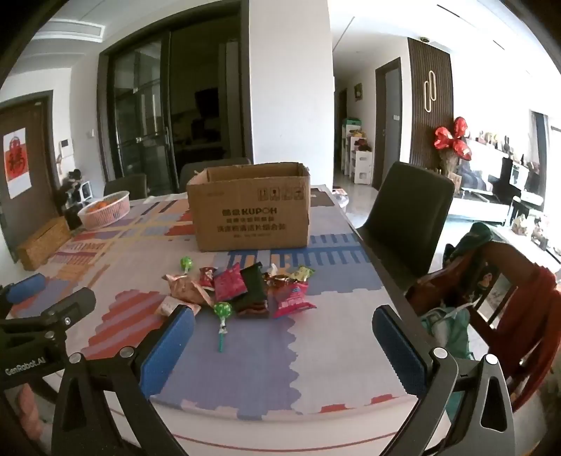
<question>The surface at (443, 101) is it farther from camera than the surface at (178, 406)? Reply YES or NO.</question>
<answer>YES.</answer>
<question>Let me know the depth of the surface at (437, 205). Roughly is fine.</question>
<answer>Roughly 58 centimetres.</answer>
<question>Guess how far the surface at (258, 304) is from the lens. Roughly is fine.</question>
<answer>Around 29 centimetres.</answer>
<question>between the surface at (432, 309) and the surface at (154, 322) which is further from camera</question>
<answer>Farther: the surface at (432, 309)</answer>
